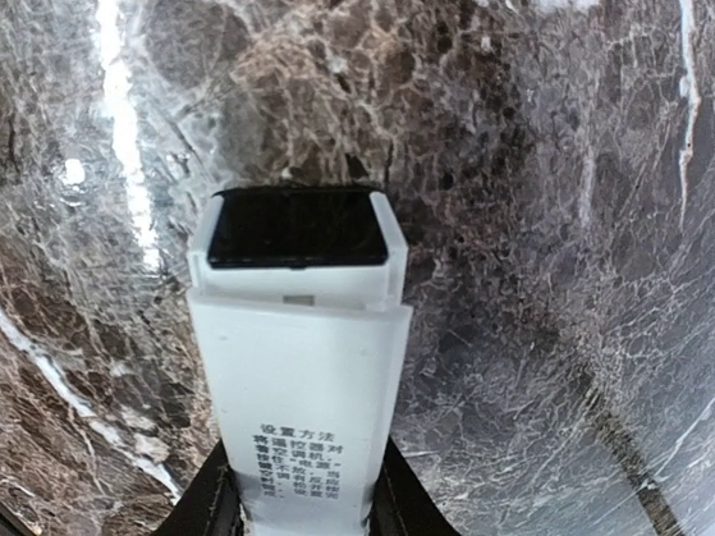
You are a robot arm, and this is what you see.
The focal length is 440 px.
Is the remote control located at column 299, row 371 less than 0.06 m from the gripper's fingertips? yes
